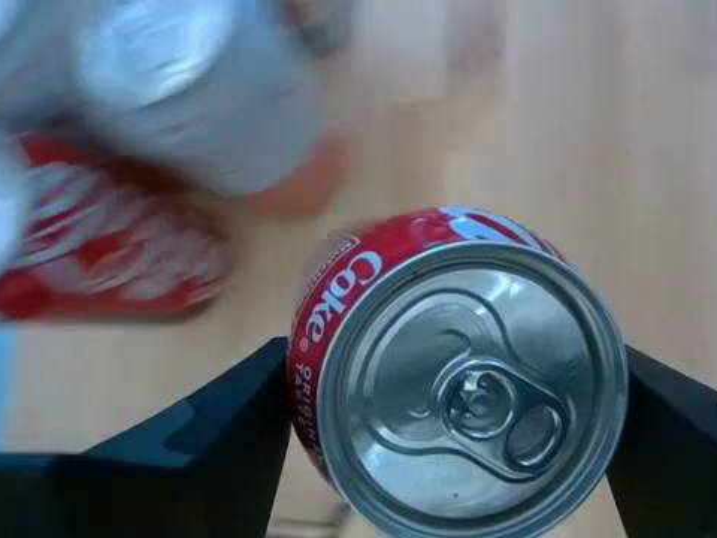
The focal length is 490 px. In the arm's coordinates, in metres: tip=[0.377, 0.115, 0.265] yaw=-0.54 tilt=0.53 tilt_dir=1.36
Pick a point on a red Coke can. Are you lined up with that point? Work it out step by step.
Red Coke can: at (457, 380)
Where the gripper would land: (423, 358)
Error right in the picture ≈ 0.009 m
Error up in the picture ≈ -0.003 m
Picture right, in the arm's axes = (cos(yaw), sin(yaw)) = (cos(-0.54), sin(-0.54)) = (0.858, -0.514)
Picture up, in the arm's axes = (-sin(yaw), cos(yaw)) = (0.514, 0.858)
Move = error right * picture right + error up * picture up = 0.009 * (0.858, -0.514) + (-0.003) * (0.514, 0.858) = (0.006, -0.007) m
Goal = tip + move = (0.377, 0.115) + (0.006, -0.007) = (0.383, 0.108) m
Length of the move = sqrt(0.006^2 + (-0.007)^2) = 0.009 m
Lined up (within 0.02 m)? 0.009 < 0.02, so yes
